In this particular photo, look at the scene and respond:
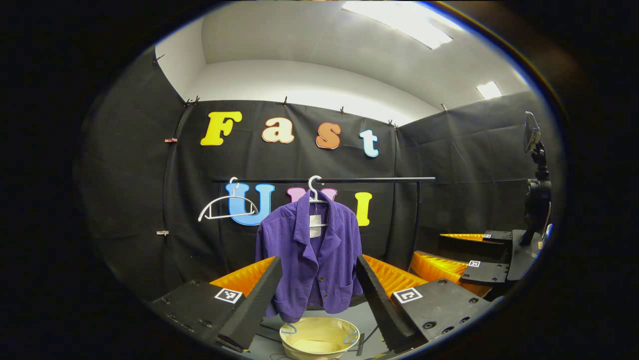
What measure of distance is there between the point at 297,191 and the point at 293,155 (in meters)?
0.289

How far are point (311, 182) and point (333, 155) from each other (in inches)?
26.22

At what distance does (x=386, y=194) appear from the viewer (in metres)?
1.233

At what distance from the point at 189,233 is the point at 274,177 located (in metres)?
0.828

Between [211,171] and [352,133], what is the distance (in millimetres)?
1131

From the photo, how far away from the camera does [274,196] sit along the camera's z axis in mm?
1013

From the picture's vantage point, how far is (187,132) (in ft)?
2.828

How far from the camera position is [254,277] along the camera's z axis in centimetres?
10.4

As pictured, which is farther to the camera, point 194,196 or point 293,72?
point 293,72

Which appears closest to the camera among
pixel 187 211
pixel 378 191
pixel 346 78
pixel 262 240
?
pixel 262 240

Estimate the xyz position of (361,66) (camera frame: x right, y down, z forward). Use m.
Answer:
(0.602, -1.876, 1.615)

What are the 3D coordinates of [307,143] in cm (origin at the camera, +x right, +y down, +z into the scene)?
(-8.7, -32.6, 112.8)

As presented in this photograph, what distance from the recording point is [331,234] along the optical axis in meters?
0.526

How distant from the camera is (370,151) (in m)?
1.248

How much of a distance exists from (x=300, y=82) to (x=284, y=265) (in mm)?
1974

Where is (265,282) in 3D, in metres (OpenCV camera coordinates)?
(-0.044, 0.092, 0.101)

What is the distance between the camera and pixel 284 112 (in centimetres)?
112.4

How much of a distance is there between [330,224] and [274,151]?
29.55 inches

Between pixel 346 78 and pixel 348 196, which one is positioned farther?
pixel 346 78

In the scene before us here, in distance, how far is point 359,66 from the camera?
1.624 m

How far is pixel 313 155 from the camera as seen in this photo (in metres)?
1.128

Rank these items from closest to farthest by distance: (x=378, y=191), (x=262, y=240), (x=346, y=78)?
1. (x=262, y=240)
2. (x=378, y=191)
3. (x=346, y=78)

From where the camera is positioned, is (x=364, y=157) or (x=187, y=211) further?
(x=364, y=157)
